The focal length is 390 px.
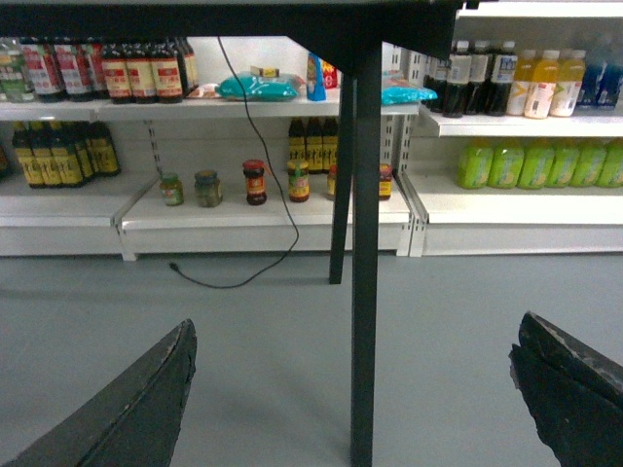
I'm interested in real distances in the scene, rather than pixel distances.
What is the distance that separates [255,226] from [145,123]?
2.007 ft

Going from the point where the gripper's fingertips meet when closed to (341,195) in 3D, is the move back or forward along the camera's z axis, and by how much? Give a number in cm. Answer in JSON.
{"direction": "forward", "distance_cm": 81.9}

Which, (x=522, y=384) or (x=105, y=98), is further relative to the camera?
(x=105, y=98)

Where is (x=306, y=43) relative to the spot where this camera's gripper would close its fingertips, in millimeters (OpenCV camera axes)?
(-23, -268, 382)

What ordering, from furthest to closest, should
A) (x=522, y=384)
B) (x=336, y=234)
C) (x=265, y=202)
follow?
1. (x=265, y=202)
2. (x=336, y=234)
3. (x=522, y=384)

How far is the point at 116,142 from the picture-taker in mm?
1454

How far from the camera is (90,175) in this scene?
142.8 cm

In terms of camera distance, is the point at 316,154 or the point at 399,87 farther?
the point at 316,154

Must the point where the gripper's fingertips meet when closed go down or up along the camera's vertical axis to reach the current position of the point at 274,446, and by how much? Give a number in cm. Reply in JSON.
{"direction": "down", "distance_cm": 36.6}

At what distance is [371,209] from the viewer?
516mm

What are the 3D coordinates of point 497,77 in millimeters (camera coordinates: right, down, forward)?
(535, -486, 1153)

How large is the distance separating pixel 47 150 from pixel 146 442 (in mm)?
1534

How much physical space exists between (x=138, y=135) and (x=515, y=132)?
4.190ft

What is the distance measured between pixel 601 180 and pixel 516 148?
1.186ft

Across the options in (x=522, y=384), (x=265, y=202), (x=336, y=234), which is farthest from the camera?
(x=265, y=202)

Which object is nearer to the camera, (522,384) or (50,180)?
(522,384)

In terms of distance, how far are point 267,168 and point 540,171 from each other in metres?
0.94

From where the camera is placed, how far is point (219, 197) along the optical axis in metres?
1.26

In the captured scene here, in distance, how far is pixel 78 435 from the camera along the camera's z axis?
0.212ft

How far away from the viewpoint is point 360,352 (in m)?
0.60

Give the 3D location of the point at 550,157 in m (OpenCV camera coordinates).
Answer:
(0.778, -0.279, 1.296)

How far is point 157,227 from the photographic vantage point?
3.982 ft

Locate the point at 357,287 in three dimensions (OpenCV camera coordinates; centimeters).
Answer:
(5.8, 6.9, 57.3)

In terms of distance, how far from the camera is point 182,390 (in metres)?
0.09

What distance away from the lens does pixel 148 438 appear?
3.02 inches

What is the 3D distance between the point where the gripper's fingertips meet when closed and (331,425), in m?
0.75

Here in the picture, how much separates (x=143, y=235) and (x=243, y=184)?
0.39 metres
